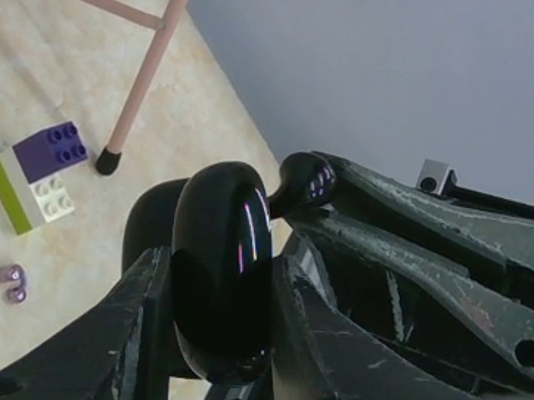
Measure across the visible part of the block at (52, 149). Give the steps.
Physical span ~ 4.9 cm
Opposite edges: (19, 164), (79, 138)
Apparent span = sqrt((79 - 19)**2 + (164 - 138)**2) = 65 px
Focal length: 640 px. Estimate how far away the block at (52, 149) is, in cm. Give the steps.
Depth = focal length * physical span / apparent span = 640 * 4.9 / 65 = 48.2 cm
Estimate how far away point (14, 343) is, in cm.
47.4
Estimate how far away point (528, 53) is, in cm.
74.4
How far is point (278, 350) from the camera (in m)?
0.114
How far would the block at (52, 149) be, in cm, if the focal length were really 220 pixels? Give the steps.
Depth = focal length * physical span / apparent span = 220 * 4.9 / 65 = 16.6 cm
